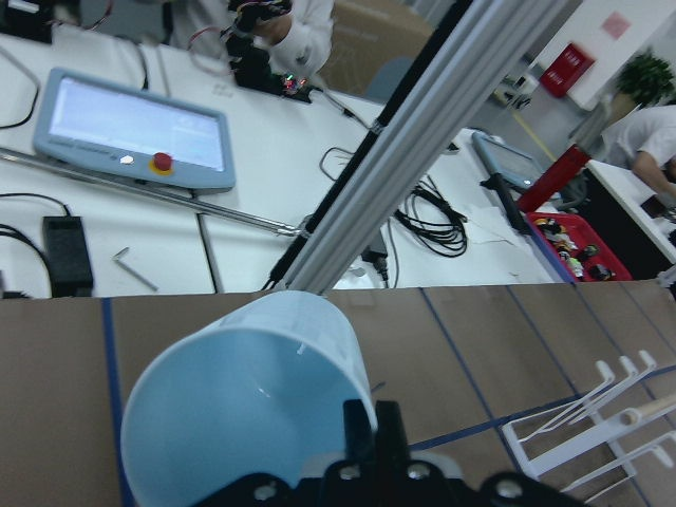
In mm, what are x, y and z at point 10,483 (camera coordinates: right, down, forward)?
(-263, 181, 387)

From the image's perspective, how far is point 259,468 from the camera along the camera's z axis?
19.9 cm

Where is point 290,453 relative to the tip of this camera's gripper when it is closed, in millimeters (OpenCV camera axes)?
(-33, 26, 47)

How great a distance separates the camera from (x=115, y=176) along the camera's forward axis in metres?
0.727

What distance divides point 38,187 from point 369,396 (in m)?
0.675

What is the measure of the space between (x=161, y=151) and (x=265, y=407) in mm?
671

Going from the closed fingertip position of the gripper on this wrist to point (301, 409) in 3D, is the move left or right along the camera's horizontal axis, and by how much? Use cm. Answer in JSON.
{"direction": "left", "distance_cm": 3.0}

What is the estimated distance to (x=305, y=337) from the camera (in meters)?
0.156

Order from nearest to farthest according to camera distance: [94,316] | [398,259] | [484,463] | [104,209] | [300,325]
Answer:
[300,325] < [94,316] < [484,463] < [104,209] < [398,259]

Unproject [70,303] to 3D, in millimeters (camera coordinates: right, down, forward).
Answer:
(-279, 50, 506)

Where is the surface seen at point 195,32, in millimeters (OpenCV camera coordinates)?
(-340, -525, 1150)

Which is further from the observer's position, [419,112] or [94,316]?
[94,316]

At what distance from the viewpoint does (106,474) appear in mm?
425

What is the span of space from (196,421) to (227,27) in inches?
42.98

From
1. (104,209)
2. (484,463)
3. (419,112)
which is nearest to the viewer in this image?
(419,112)

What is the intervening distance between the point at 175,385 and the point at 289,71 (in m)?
1.391

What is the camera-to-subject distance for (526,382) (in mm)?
799

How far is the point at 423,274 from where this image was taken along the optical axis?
0.986m

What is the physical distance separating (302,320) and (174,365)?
0.169ft

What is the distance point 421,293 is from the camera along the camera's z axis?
813 millimetres

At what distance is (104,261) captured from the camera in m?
0.643

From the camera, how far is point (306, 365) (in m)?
0.217

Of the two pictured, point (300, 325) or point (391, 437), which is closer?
point (391, 437)

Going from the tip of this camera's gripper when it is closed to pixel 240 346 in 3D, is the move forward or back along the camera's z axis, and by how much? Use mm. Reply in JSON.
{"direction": "forward", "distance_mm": 55}

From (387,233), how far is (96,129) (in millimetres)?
561

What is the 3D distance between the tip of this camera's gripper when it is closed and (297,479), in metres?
0.049

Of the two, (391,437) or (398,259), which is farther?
(398,259)
